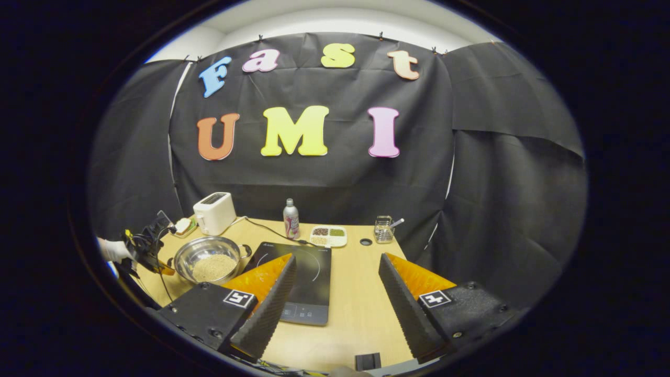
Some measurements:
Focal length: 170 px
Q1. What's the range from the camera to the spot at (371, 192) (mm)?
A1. 850

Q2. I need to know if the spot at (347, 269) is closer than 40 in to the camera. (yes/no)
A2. yes

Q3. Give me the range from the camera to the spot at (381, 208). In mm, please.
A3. 875

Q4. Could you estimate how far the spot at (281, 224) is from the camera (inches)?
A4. 31.7

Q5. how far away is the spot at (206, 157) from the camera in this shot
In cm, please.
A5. 76.0

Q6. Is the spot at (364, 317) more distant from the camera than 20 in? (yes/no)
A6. no

